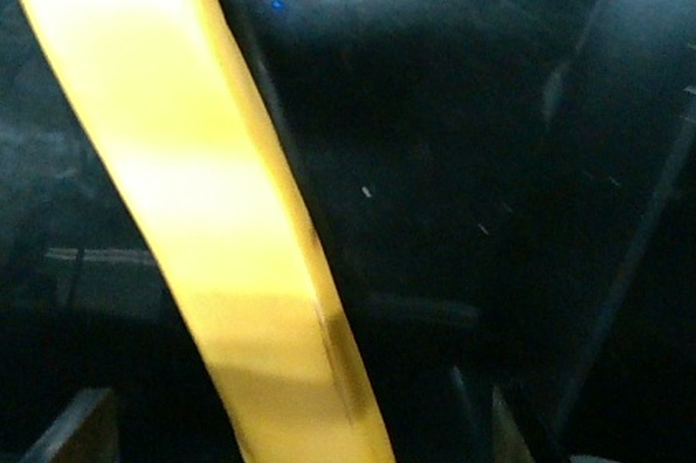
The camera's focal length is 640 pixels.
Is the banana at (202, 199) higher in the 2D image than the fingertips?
yes
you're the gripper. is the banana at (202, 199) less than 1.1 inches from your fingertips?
no
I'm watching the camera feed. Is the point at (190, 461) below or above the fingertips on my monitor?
below
